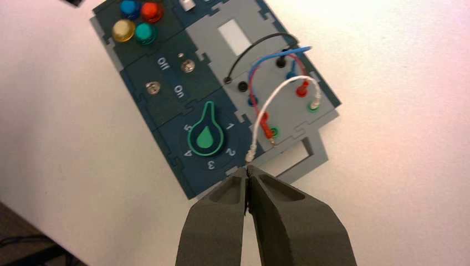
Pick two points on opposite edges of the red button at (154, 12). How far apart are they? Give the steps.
Physical size ≈ 2.8 cm
Endpoints: (141, 12), (163, 13)
Size in pixels = sqrt((163 - 141)^2 + (13 - 12)^2) = 22 px
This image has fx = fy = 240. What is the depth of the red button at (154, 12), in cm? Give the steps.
Distance from the camera = focal length * physical size / size in pixels = 240 * 2.8 / 22 = 30.5 cm
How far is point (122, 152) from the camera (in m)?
0.393
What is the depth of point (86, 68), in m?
0.424
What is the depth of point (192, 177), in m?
0.287
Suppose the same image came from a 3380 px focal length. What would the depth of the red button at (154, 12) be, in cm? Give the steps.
Distance from the camera = focal length * physical size / size in pixels = 3380 * 2.8 / 22 = 430.2 cm
